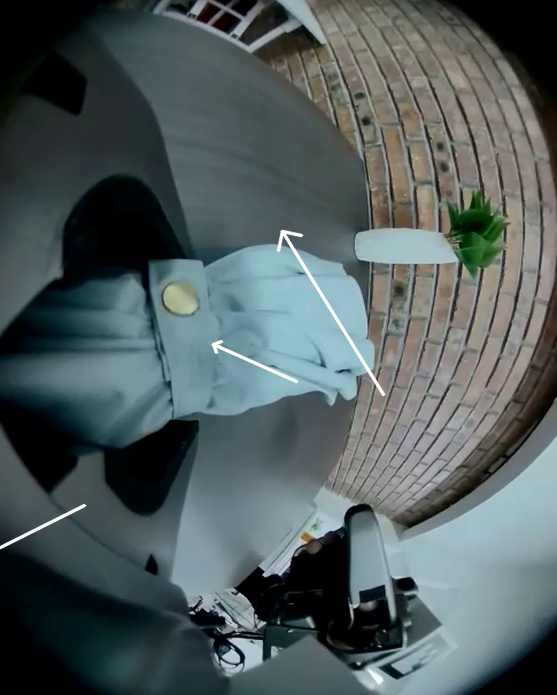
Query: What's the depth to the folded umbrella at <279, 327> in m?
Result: 0.086 metres from the camera.
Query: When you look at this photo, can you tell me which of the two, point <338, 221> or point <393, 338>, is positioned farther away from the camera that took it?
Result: The farther one is point <393, 338>.
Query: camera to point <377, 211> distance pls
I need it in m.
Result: I'd estimate 0.363 metres.
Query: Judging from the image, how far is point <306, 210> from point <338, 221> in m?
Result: My estimate is 0.106 metres.
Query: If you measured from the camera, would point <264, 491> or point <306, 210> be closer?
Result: The closer one is point <306, 210>.
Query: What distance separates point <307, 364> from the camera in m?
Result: Roughly 0.093 metres from the viewpoint.
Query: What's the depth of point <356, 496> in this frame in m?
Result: The depth is 0.962 metres.
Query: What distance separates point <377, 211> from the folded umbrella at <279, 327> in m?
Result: 0.523 metres
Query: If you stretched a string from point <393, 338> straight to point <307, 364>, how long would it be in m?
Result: Approximately 0.523 metres.
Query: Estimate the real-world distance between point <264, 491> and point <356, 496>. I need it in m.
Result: I'd say 1.231 metres.
